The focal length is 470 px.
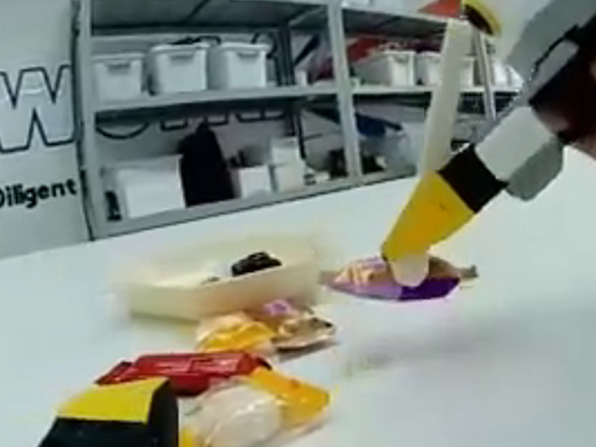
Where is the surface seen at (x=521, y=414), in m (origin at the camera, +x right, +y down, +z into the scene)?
(0.086, 0.081, 0.166)

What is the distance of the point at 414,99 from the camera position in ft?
10.614

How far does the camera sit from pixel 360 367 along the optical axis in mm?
246

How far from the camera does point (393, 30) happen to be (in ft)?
10.528

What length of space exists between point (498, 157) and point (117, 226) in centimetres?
219.1

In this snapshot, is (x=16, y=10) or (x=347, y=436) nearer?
(x=347, y=436)

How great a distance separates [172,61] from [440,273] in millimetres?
2254

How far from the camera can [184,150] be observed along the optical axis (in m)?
2.636

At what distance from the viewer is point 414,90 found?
2796mm

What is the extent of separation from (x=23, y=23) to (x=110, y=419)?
291.0 cm

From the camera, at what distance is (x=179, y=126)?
2788 millimetres

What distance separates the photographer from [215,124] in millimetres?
2841

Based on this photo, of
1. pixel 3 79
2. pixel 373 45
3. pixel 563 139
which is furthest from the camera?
pixel 373 45

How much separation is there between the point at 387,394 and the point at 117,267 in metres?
0.564

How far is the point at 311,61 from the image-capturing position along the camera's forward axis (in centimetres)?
309.7

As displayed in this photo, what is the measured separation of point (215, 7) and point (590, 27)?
2.603 m

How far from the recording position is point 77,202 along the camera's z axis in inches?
98.13

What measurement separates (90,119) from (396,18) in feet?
6.912

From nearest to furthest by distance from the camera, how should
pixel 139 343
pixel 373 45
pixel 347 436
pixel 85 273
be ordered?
pixel 347 436 < pixel 139 343 < pixel 85 273 < pixel 373 45

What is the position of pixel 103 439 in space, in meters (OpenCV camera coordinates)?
(-0.044, 0.047, 0.090)

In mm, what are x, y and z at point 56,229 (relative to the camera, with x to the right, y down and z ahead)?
(-1374, 60, 2426)

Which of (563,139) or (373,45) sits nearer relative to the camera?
(563,139)

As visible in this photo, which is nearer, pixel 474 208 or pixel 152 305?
pixel 474 208
